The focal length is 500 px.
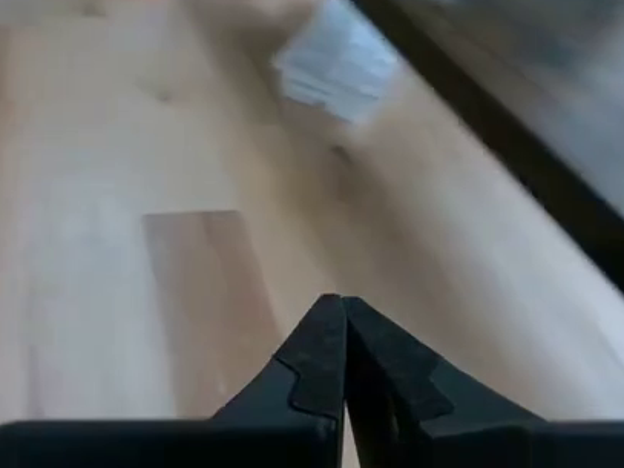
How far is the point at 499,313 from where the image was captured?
23.8 centimetres

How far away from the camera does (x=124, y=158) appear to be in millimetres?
238

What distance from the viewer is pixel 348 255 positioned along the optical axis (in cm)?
23.6

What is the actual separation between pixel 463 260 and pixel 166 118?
0.176 metres

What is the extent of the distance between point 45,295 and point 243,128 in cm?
14.6

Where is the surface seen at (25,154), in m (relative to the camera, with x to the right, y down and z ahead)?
(-0.132, -0.037, 0.222)

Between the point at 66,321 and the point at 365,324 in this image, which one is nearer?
the point at 365,324

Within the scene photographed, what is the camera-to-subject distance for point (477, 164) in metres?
0.326

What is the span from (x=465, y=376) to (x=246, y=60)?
30.9 centimetres

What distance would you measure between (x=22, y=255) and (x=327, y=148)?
170 millimetres

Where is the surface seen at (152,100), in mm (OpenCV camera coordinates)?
(-90, -75, 277)

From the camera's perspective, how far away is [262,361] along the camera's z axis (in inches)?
7.28

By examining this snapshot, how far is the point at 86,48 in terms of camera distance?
29.5 centimetres

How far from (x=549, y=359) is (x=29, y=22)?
346 millimetres

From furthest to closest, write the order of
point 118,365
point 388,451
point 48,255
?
point 48,255 > point 118,365 > point 388,451

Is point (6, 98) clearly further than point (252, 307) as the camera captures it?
Yes

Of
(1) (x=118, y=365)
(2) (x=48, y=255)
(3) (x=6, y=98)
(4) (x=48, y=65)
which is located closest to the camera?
(1) (x=118, y=365)

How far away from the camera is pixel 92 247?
0.198 metres

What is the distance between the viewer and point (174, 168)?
24.4 cm

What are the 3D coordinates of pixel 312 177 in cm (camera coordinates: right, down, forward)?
(0.0, -3.1, 27.0)

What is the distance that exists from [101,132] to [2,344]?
4.83 inches

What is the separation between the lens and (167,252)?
0.207 metres
